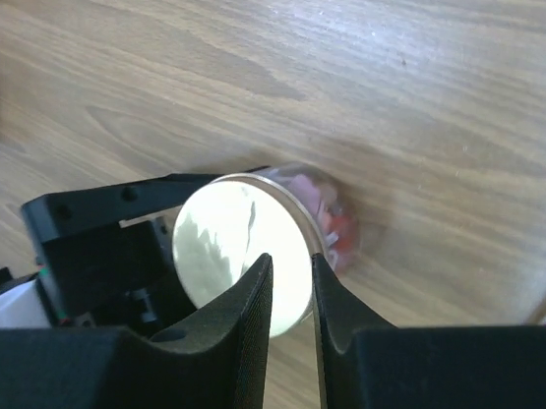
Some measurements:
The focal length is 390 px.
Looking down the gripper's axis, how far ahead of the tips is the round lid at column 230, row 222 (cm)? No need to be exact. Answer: approx. 3 cm
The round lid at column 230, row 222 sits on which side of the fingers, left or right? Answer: left
